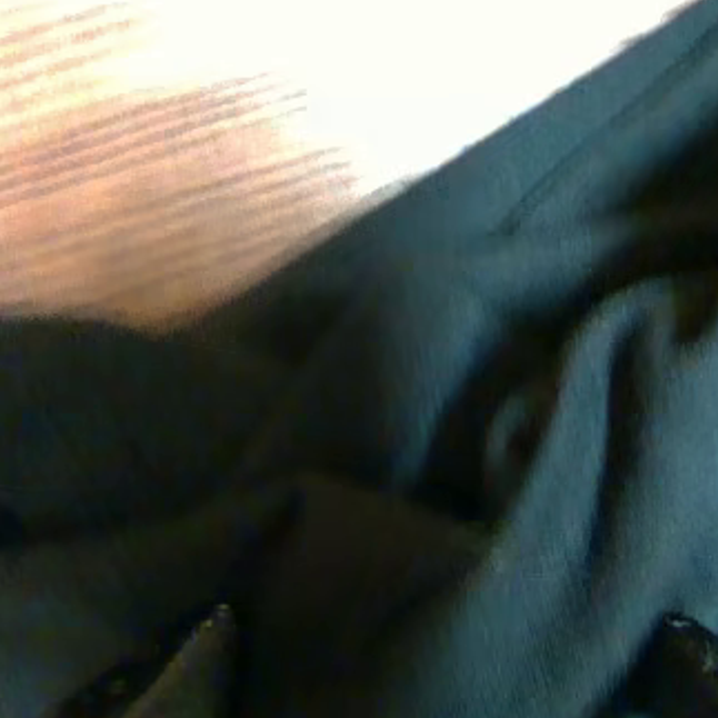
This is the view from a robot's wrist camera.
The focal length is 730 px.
Determine, in the wrist camera frame, whether the TCP must shift up or down to point straight at the dark cloth at (712, 365).
Up.
How far must you still advance to be level with the dark cloth at (712, 365)? Roughly is fine.
Approx. 3 cm.
Looking at the image, how far left or right of the fingertips is the dark cloth at (712, 365)? Roughly is fine.
Right by 4 cm.
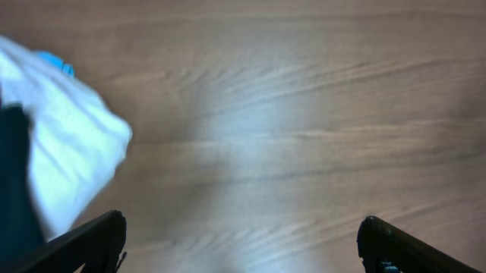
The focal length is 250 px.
Determine, in the wrist camera frame, whether the TCP must shift up or down to point straight at the black garment at (20, 232).
Down.
How far must you still advance to be level with the black garment at (20, 232)? Roughly is fine.
Approx. 13 cm.
Looking at the image, how far left or right of the fingertips is the cloth at (80, 135)? Roughly is fine.
Left by 21 cm.
